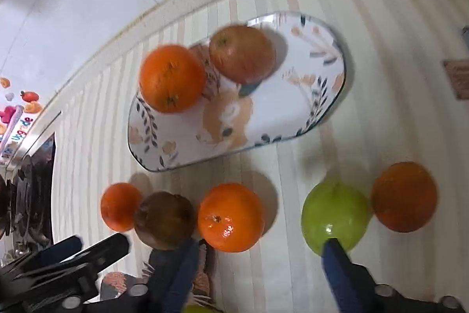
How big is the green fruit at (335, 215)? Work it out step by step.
Actual span ≈ 5.8 cm
Endpoints: (314, 253), (352, 186)
Span in pixels = √((352 - 314)² + (253 - 186)²) = 77 px
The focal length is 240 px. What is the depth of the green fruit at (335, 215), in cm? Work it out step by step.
Depth = focal length × actual span / span in pixels = 240 × 5.8 / 77 = 18.1 cm
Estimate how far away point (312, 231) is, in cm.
17.5
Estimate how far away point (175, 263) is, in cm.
9.2
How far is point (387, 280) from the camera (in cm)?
18.3
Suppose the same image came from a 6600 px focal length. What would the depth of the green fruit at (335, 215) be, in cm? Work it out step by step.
Depth = focal length × actual span / span in pixels = 6600 × 5.8 / 77 = 497.1 cm
